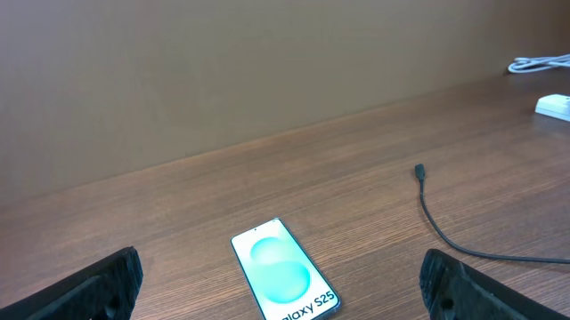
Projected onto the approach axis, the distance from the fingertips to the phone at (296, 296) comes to 11.8 centimeters.
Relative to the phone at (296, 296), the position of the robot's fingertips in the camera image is higher.
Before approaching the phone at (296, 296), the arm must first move 1.0 centimeters to the right and 16.4 centimeters down.
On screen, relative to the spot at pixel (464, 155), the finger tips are lower.
